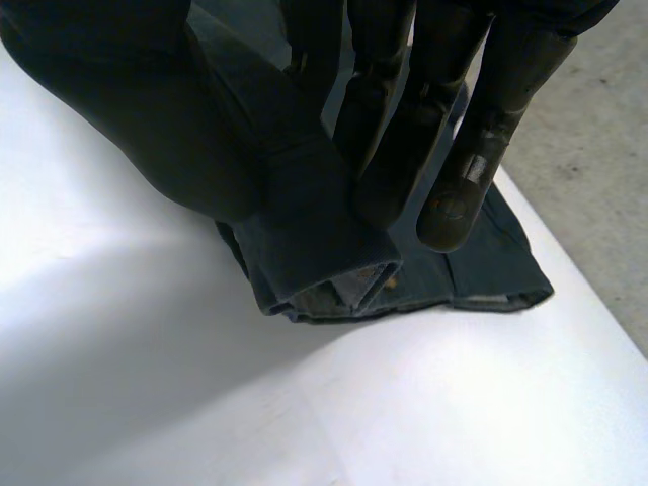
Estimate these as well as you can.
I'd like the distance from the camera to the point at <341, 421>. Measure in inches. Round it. 8 inches
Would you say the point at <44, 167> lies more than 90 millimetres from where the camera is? yes
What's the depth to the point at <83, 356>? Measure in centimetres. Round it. 16 centimetres
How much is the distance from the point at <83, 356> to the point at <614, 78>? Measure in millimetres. 653 millimetres
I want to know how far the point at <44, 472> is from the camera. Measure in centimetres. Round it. 13 centimetres
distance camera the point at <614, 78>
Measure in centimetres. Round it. 52 centimetres
